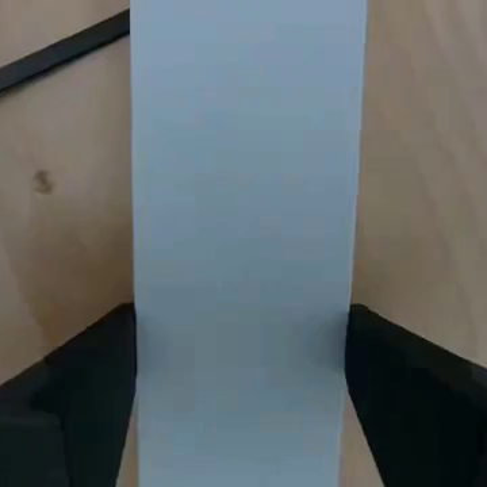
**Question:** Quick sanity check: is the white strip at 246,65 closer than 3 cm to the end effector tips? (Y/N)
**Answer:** N

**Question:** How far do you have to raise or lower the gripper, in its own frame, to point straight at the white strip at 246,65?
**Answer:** up by 5.9 cm

